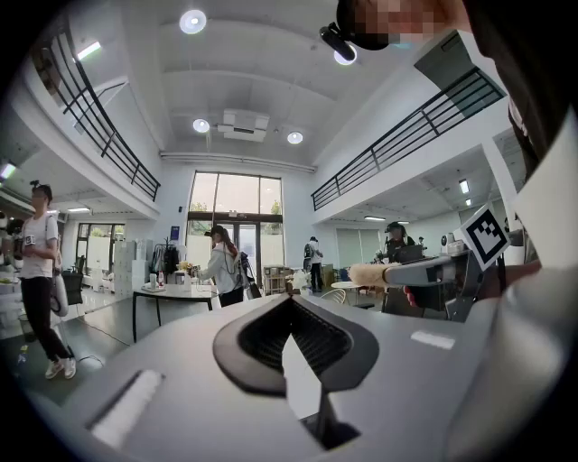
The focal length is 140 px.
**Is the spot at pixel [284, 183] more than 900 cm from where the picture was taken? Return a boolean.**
false

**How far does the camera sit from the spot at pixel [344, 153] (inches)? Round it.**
Roughly 156 in.

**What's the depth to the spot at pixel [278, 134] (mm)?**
Close to 4589 mm.

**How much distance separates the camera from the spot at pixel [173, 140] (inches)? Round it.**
I'd estimate 146 in.

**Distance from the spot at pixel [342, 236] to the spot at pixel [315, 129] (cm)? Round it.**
About 456 cm apart.

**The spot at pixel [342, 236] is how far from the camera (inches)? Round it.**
It's roughly 230 in from the lens.

